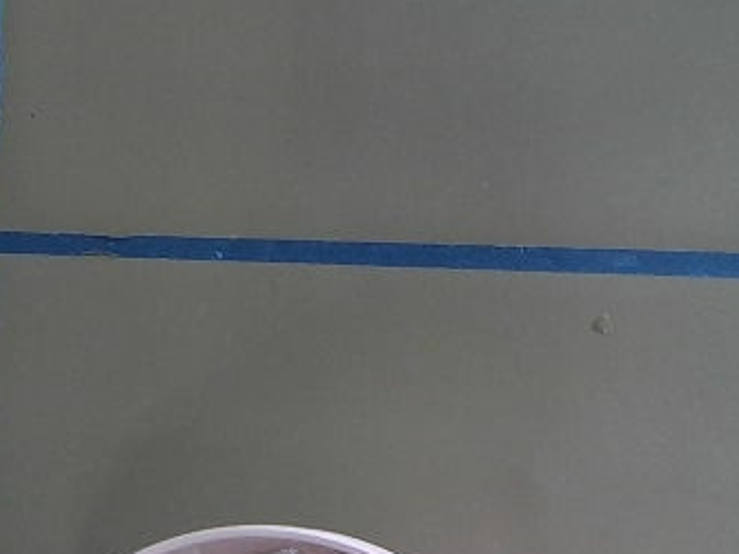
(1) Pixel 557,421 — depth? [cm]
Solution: 41.3 centimeters.
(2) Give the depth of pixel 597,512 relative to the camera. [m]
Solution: 0.409 meters.
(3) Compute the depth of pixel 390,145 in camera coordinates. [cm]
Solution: 43.1 centimeters.
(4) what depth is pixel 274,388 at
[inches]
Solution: 17.1 inches.
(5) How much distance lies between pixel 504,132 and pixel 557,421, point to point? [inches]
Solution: 4.7 inches.
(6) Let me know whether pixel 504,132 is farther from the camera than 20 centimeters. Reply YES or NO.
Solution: YES.
